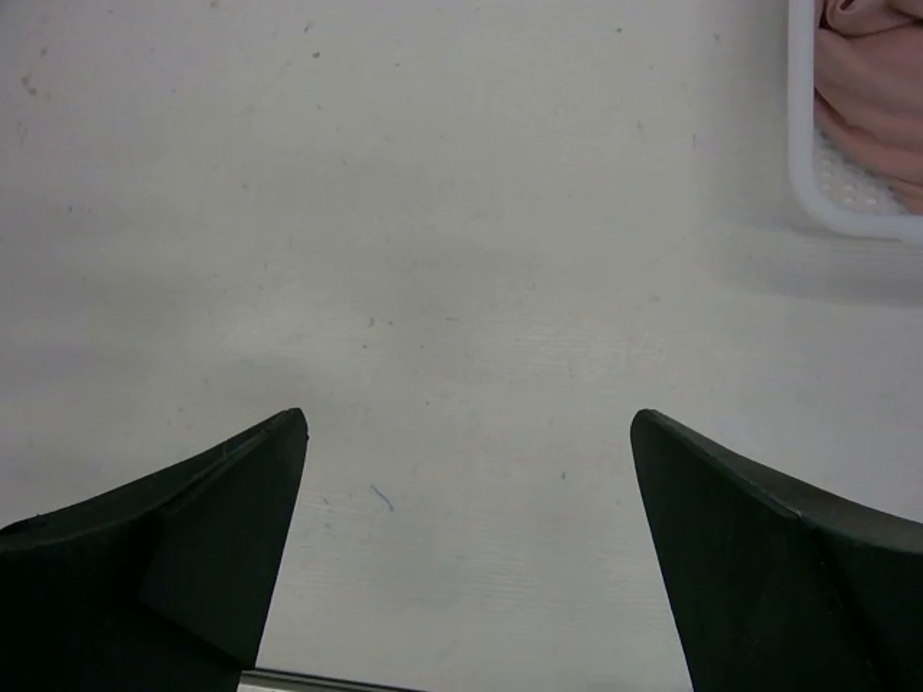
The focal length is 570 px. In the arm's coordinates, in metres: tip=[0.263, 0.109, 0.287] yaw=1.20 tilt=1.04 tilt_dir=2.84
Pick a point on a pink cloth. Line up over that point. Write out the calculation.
Pink cloth: at (867, 39)
Spot straight below the gripper: (519, 437)
Offset right in the image ≈ 0.246 m
Offset up in the image ≈ 0.272 m
Image right, in the arm's axes = (cos(yaw), sin(yaw)) = (cos(1.20), sin(1.20)) = (0.362, 0.932)
Image up, in the arm's axes = (-sin(yaw), cos(yaw)) = (-0.932, 0.362)
Move = offset right × image right + offset up × image up = 0.246 × (0.362, 0.932) + 0.272 × (-0.932, 0.362) = (-0.164, 0.328) m
Target = tip + move = (0.263, 0.109) + (-0.164, 0.328) = (0.099, 0.437) m
Distance to move = √((-0.164)² + 0.328²) = 0.367 m
Lined up to begin with (within 0.02 m)? 0.367 ≥ 0.02, so no
